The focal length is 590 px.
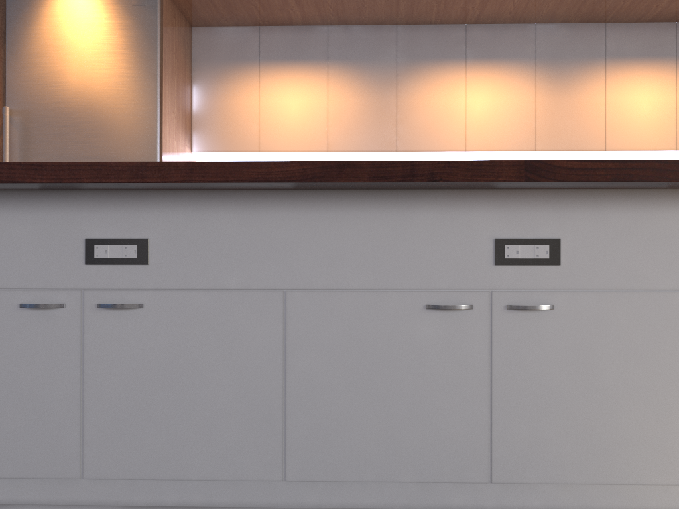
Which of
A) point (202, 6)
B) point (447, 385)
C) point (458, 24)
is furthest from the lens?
point (458, 24)

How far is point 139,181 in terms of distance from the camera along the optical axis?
1.37 meters

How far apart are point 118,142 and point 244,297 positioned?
8.35 feet

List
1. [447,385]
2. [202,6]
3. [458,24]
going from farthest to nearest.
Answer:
[458,24], [202,6], [447,385]

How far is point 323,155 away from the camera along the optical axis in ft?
14.0

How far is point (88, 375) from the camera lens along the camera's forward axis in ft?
4.90

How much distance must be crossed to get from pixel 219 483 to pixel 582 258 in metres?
1.07

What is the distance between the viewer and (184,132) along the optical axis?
403 cm

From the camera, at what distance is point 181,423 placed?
1.49m

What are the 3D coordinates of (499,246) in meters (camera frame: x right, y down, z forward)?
(0.34, -0.05, 1.46)

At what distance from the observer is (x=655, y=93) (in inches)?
161

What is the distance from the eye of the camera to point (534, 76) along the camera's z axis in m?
4.11

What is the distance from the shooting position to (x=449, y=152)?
13.7ft

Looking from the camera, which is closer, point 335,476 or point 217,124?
point 335,476

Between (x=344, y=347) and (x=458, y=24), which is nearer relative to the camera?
(x=344, y=347)

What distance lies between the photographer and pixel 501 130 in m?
4.11

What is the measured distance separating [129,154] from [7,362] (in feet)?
7.65

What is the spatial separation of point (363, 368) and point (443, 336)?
8.5 inches

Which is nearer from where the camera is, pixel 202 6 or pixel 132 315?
pixel 132 315

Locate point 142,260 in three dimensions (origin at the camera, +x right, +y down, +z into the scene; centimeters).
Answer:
(-56, -2, 149)

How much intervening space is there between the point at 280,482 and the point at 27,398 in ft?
2.23

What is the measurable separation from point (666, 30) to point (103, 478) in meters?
4.38

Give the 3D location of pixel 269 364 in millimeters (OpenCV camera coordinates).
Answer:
(-239, 244, 1481)
